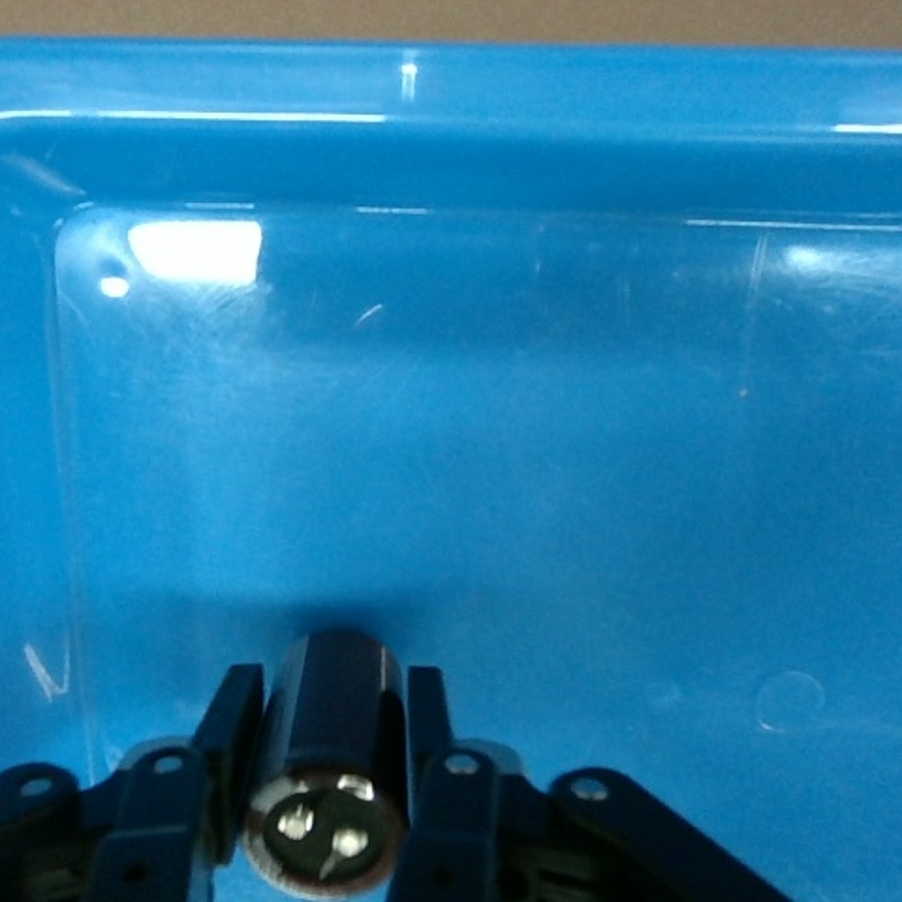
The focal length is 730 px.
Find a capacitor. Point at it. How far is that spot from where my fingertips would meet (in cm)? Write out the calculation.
Where the fingertips would meet: at (332, 734), depth ≈ 16.4 cm
Capacitor: at (324, 825), depth ≈ 11.7 cm
Ahead = object depth - fingertip depth = 11.7 - 16.4 = -4.7 cm
Right of the fingertips ≈ 0.2 cm
Down from the fingertips ≈ -0.3 cm
Straight-line distance = √(ahead² + right² + down²) = √((-4.7)² + 0.2² + (-0.3)²) = 4.7 cm
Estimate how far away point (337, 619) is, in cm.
17.3
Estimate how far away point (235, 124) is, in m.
0.122
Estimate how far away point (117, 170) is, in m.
0.138
